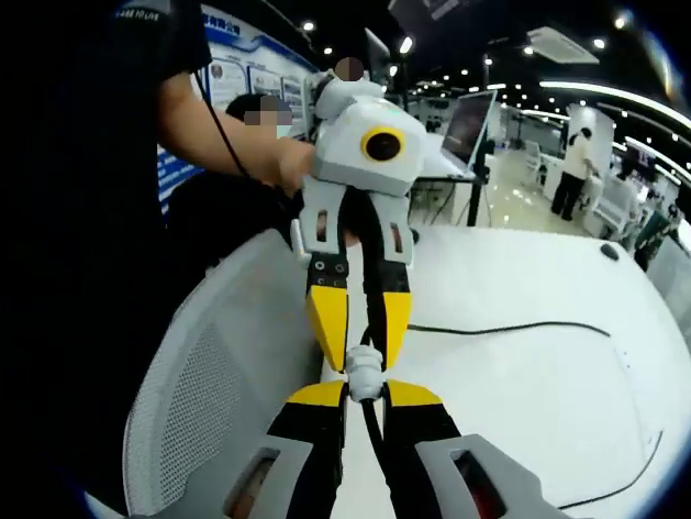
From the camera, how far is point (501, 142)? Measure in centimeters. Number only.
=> 402.5
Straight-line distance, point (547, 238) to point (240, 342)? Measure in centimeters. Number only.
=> 82.9
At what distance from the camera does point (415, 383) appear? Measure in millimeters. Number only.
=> 263
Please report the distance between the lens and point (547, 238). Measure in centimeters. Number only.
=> 52.6
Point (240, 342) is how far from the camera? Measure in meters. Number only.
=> 0.241
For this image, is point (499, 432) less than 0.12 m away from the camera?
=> nope
